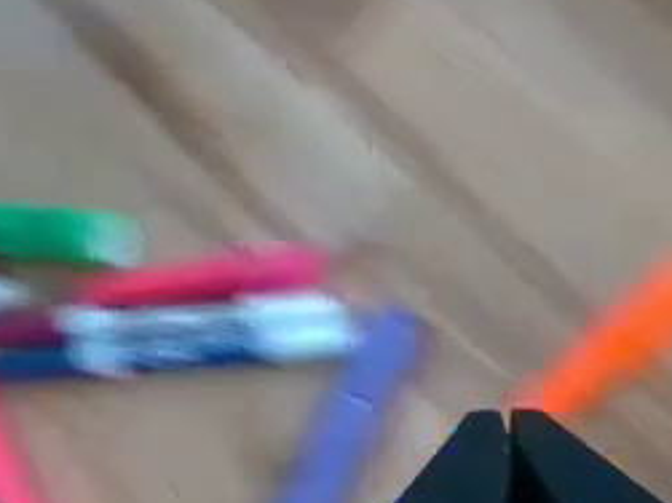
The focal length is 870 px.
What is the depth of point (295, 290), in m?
0.27
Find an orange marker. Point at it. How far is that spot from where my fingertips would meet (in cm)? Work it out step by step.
Where the fingertips would meet: pixel (512, 445), depth ≈ 10.9 cm
Orange marker: pixel (619, 338), depth ≈ 23.5 cm
Ahead = object depth - fingertip depth = 23.5 - 10.9 = 12.6 cm
Right of the fingertips ≈ 4.1 cm
Down from the fingertips ≈ -0.7 cm
Distance = √(ahead² + right² + down²) = √(12.6² + 4.1² + (-0.7)²) = 13.3 cm
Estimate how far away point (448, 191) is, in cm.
26.7
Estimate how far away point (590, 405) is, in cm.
23.9
